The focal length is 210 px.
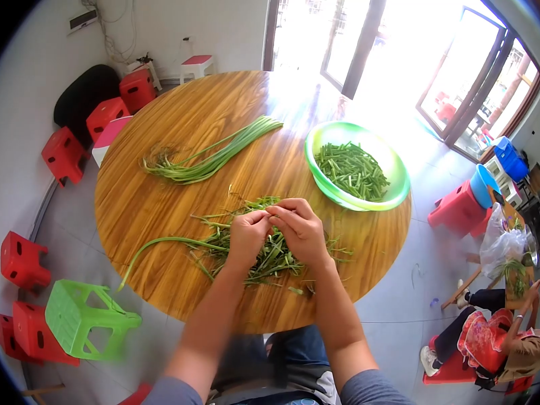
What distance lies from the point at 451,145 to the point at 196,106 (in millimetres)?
3276

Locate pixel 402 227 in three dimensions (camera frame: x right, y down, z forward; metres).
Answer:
(0.371, 0.068, 0.490)

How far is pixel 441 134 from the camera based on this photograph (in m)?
2.216

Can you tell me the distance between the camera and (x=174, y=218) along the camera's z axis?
1.497 feet

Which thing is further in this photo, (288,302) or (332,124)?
(332,124)

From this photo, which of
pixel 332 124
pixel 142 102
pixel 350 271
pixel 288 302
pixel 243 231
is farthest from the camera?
pixel 142 102

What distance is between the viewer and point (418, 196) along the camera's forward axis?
1587mm

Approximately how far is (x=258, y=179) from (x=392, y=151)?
387mm

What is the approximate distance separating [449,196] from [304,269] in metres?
1.704

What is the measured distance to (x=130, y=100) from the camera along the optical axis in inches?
52.03

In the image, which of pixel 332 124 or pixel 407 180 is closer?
pixel 407 180

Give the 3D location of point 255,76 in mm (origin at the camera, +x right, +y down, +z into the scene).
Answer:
(-76, -594, 844)

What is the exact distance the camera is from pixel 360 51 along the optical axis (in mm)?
1596

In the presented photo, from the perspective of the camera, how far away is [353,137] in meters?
0.582

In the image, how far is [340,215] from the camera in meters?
0.492

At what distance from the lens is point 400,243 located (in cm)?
46.0

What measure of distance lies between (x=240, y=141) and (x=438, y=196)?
213.0 cm

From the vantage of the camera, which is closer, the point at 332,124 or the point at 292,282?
the point at 292,282

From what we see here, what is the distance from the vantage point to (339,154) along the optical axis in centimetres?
55.8

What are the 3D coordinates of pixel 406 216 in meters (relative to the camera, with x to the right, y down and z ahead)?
(0.396, 0.038, 0.509)

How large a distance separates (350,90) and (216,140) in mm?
2081

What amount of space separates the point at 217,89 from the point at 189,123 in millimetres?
240

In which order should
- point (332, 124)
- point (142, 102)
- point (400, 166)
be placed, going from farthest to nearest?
point (142, 102) → point (332, 124) → point (400, 166)
